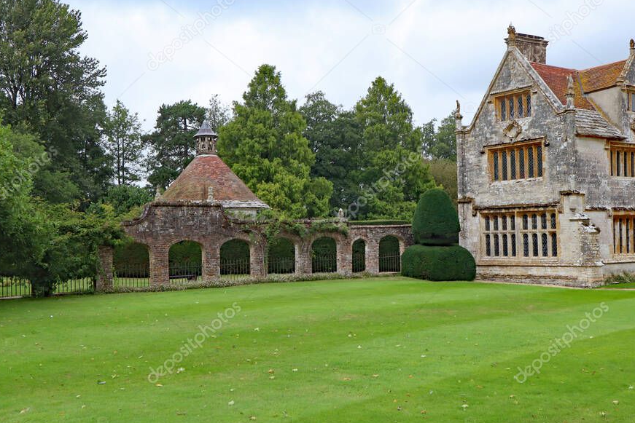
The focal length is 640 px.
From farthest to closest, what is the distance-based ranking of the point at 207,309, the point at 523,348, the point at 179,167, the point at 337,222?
the point at 179,167
the point at 337,222
the point at 207,309
the point at 523,348

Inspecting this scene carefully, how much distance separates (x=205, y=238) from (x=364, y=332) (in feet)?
54.0

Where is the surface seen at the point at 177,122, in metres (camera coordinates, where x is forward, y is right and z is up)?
(64.25, -13.81, 8.78)

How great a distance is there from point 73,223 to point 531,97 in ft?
67.4

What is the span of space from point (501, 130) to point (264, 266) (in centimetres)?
1307

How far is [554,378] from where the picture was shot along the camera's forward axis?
9.69 meters

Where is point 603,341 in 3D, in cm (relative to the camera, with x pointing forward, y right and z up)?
(1257, 569, -258)

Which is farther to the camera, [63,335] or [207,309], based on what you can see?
[207,309]

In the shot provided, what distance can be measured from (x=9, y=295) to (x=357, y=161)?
34.4 m

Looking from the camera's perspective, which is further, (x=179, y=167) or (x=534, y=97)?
(x=179, y=167)

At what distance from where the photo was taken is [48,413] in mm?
8376

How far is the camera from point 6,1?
42710 millimetres

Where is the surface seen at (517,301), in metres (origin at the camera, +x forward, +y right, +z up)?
(20.45, 6.44, -2.89)

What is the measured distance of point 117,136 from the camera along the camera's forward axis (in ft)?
202

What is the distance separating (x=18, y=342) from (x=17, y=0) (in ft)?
118

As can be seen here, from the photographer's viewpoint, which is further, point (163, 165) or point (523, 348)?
point (163, 165)

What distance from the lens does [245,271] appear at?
3587cm

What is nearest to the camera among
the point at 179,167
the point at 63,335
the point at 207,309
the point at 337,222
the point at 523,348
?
the point at 523,348

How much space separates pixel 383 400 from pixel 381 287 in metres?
18.0

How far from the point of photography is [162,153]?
6420 cm

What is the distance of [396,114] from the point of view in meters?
50.9

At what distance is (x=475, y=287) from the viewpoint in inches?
1021

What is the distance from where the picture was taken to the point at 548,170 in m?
28.3
